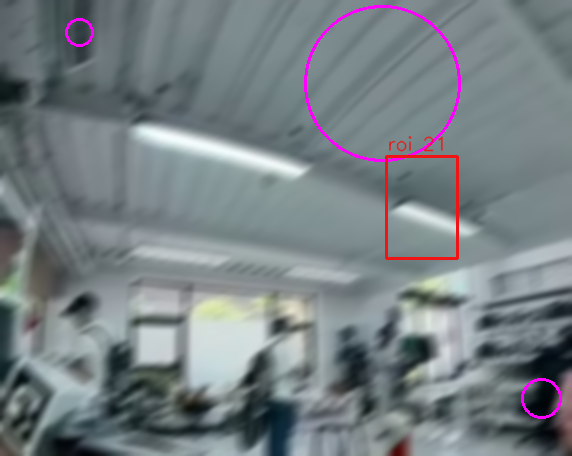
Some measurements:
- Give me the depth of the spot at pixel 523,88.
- 1.86 m.
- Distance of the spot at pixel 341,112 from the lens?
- 2.45 m.
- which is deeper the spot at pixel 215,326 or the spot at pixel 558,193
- The spot at pixel 215,326.
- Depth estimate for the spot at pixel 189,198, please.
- 3.91 m.
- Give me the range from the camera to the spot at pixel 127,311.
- 5.61 m.
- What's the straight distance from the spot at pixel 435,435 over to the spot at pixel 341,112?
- 3.98 m.
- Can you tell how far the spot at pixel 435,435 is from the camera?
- 3.34 m.
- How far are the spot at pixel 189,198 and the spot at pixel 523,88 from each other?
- 3.41 m.
